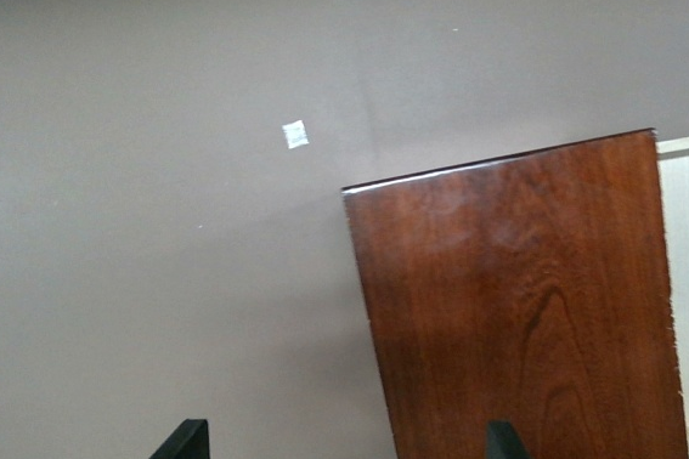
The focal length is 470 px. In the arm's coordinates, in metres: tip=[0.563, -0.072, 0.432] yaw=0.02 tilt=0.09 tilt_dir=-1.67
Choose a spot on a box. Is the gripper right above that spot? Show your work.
Box: pixel (520, 334)
Going straight down, the gripper lands at: (368, 282)
Offset right in the image ~ 0.126 m
Offset up in the image ~ -0.048 m
Image right, in the arm's axes = (cos(yaw), sin(yaw)) = (cos(0.02), sin(0.02)) = (1.000, 0.020)
Image up, in the arm's axes = (-sin(yaw), cos(yaw)) = (-0.020, 1.000)
Move = offset right * image right + offset up * image up = 0.126 * (1.000, 0.020) + (-0.048) * (-0.020, 1.000) = (0.127, -0.045) m
Target = tip + move = (0.563, -0.072) + (0.127, -0.045) = (0.690, -0.117) m
Distance to move = sqrt(0.127**2 + (-0.045)**2) = 0.135 m
Lined up (within 0.02 m)? 0.135 >= 0.02, so no
